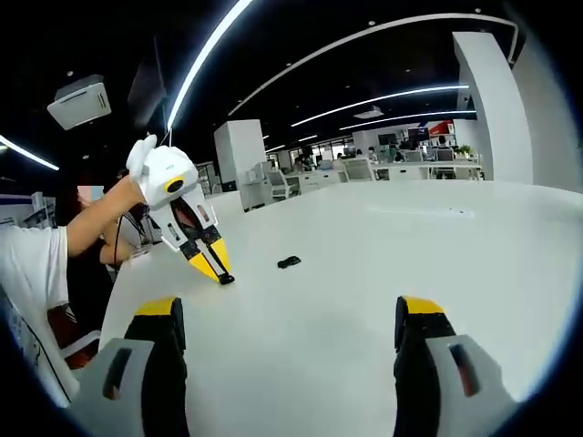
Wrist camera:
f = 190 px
Prompt: Is the point at (346,212) or is the point at (281,74) the farther one from the camera?
(A) the point at (346,212)
(B) the point at (281,74)
Response: B

Prompt: Which one's nearer, the point at (324,245) or the point at (156,255)?
(A) the point at (156,255)
(B) the point at (324,245)
Response: B

Prompt: Has the point at (422,82) got more than 6 feet of space between it and the camera?
(A) Yes
(B) No
Response: A

